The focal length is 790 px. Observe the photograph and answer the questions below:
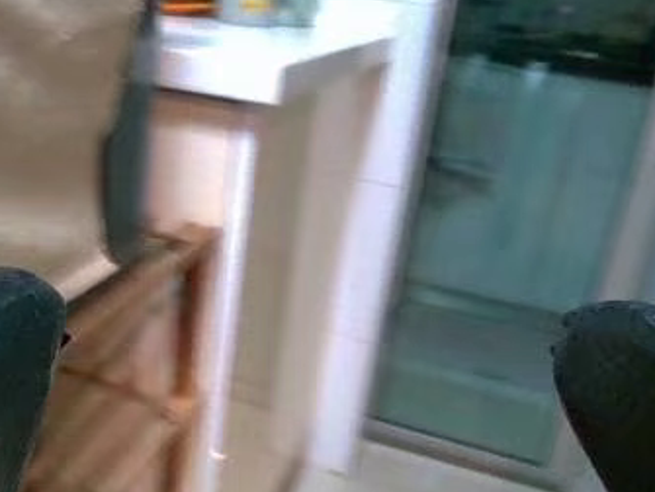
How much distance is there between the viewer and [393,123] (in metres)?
1.172

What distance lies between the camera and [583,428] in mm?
100

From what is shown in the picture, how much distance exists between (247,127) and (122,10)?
0.267 meters

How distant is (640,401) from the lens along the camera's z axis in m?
0.088

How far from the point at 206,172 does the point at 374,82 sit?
449mm

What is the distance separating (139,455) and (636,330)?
0.730 m

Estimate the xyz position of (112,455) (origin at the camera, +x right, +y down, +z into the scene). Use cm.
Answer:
(-20.1, 19.6, 72.6)

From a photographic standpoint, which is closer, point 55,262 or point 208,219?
point 55,262

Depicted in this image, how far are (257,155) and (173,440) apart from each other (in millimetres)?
305

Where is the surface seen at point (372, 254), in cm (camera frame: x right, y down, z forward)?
(6.6, 1.4, 123.5)

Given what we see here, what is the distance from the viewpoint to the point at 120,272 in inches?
24.07

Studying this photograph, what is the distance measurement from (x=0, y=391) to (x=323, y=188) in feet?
3.010

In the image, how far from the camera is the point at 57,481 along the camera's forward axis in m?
0.643

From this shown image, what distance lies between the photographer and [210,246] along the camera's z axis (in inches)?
29.53

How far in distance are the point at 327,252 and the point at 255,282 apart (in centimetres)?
28.9

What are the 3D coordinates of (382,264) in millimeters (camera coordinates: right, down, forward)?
(81, 29, 1238)

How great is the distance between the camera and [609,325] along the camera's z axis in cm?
9.6

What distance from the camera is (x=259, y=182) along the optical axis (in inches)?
30.03

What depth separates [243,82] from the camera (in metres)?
0.696
